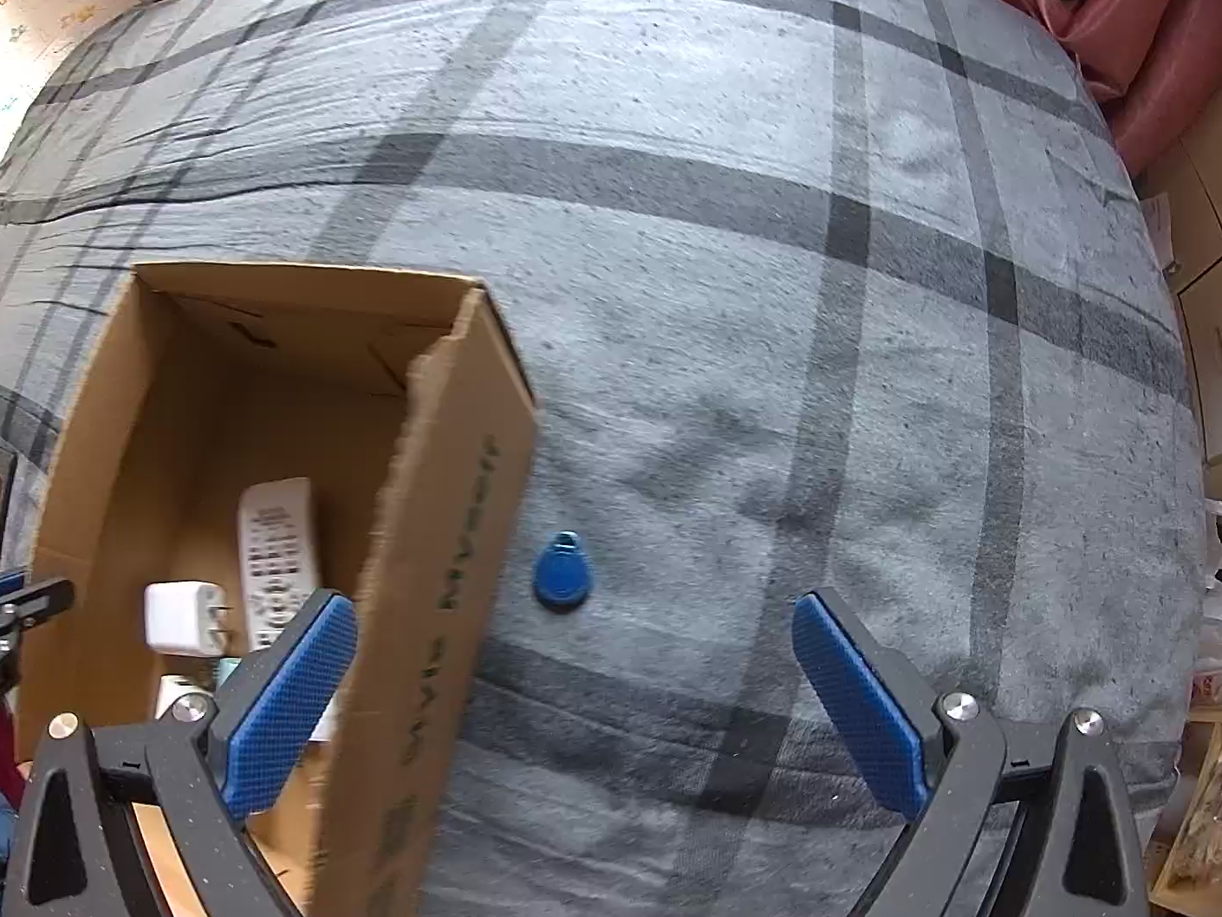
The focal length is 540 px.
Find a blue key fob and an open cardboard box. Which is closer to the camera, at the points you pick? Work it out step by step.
Blue key fob: at (562, 573), depth: about 23.5 cm
Open cardboard box: at (432, 532), depth: about 15.7 cm
Comparison: 15.7 < 23.5
Closer to the camera: open cardboard box
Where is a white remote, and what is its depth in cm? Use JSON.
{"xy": [276, 549], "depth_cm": 22.9}
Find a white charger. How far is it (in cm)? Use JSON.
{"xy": [181, 619], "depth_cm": 21.8}
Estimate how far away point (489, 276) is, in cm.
28.8
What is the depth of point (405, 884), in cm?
17.0
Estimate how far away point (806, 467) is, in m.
0.238
